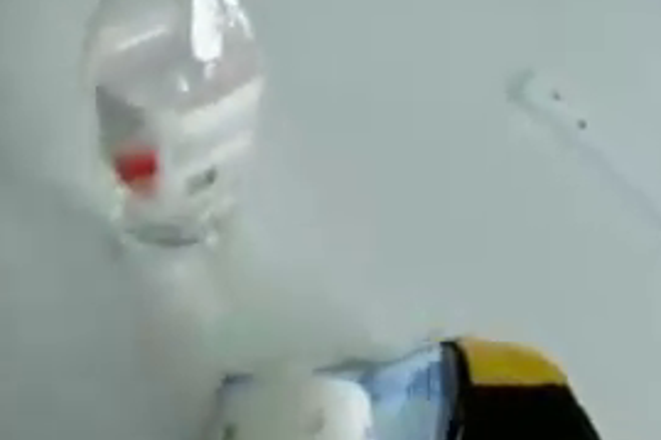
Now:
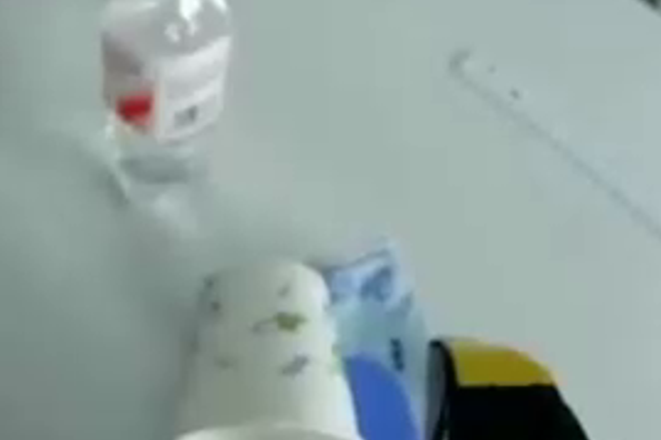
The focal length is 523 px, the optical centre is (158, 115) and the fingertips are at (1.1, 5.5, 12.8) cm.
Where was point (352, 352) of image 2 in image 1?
out of view
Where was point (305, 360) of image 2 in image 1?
out of view
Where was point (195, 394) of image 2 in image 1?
out of view
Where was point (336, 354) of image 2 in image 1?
out of view
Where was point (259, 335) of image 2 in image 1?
out of view
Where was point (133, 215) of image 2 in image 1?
[143, 282]
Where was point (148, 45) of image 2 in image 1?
[150, 96]
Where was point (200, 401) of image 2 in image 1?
out of view
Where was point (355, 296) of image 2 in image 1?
[401, 394]
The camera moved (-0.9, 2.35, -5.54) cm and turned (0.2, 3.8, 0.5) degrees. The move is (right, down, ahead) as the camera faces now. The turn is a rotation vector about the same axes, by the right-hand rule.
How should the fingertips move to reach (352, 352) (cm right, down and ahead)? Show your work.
Match in image 1: out of view, so can't triangulate
Depth ≈ 21.9 cm
Right of the camera ≈ 9.3 cm
Down from the camera ≈ 11.4 cm
Offset = (right, down, depth) - fingertips = (9.3, 11.4, 21.9) - (1.1, 5.5, 12.8) = (8.2, 5.9, 9.1) cm
If I closed now, would that point be between the fingertips? no
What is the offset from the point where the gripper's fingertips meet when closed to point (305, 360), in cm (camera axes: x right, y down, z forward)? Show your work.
Match in image 1: out of view, so can't triangulate
Depth ≈ 15.7 cm
Right of the camera ≈ 5.0 cm
Down from the camera ≈ 8.2 cm
Offset = (right, down, depth) - fingertips = (5.0, 8.2, 15.7) - (1.1, 5.5, 12.8) = (3.9, 2.7, 2.9) cm
If I closed now, would that point be between the fingertips? no
